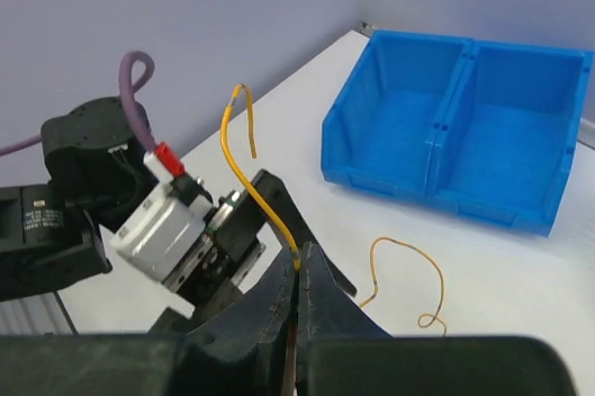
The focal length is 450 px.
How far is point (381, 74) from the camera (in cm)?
72.0
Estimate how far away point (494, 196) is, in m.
0.605
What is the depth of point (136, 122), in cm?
28.0
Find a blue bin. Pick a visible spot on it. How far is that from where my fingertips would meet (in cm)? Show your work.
Where the fingertips would meet: pixel (301, 255), depth: about 14.9 cm
Blue bin: pixel (405, 168), depth: about 65.9 cm
Forward = object depth - fingertip depth = 65.9 - 14.9 = 51.0 cm
Right of the fingertips: about 13.6 cm
Down from the fingertips: about -6.3 cm
Total distance = sqrt(forward^2 + right^2 + down^2) = sqrt(51.0^2 + 13.6^2 + (-6.3)^2) = 53.2 cm
